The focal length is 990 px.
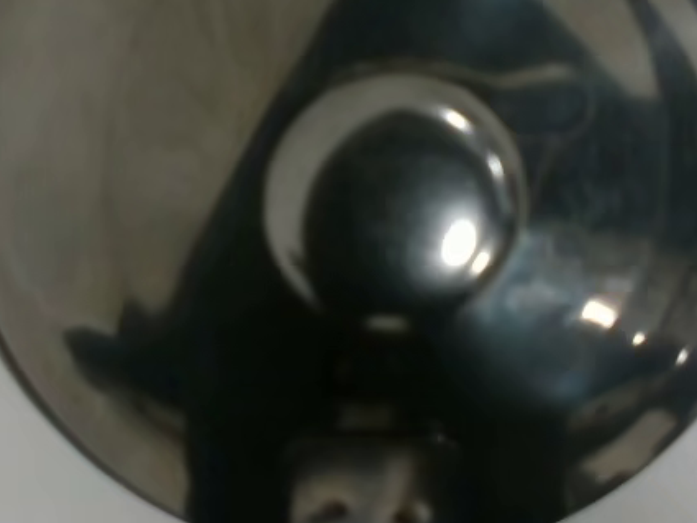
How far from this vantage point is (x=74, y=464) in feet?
0.94

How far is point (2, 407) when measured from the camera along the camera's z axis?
0.29 meters

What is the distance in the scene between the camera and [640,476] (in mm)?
257

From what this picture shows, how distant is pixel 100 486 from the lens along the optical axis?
0.29 metres

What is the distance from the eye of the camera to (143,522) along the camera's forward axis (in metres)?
0.29

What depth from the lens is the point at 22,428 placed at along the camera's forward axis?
28.7 cm
